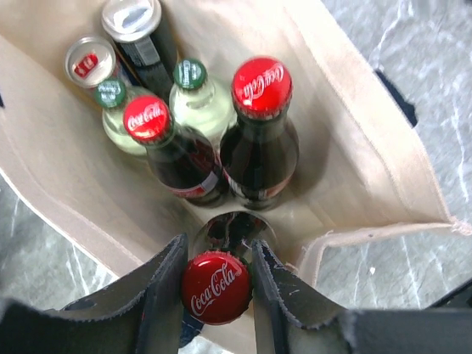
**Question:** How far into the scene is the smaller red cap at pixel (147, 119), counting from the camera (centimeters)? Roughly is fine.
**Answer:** 19 cm

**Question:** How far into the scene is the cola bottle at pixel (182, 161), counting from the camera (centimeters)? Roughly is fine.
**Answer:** 25 cm

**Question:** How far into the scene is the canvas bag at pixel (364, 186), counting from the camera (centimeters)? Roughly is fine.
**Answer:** 22 cm

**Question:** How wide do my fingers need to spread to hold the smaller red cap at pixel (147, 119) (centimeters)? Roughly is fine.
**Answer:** 3 cm

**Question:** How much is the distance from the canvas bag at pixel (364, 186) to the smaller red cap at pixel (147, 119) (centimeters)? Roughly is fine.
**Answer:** 15 cm

